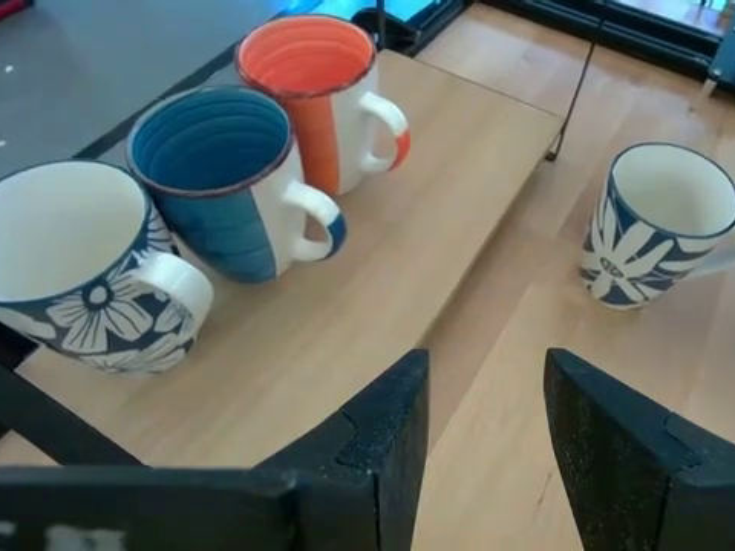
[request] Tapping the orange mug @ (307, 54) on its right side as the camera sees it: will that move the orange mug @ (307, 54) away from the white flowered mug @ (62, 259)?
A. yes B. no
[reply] B. no
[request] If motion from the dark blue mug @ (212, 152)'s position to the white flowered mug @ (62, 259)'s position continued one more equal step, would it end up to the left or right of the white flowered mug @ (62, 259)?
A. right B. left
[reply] B. left
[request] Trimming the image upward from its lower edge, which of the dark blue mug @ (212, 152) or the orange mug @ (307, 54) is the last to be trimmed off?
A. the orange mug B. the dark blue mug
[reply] A. the orange mug
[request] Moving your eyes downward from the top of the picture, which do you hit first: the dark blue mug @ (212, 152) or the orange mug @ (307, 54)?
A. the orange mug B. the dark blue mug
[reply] A. the orange mug
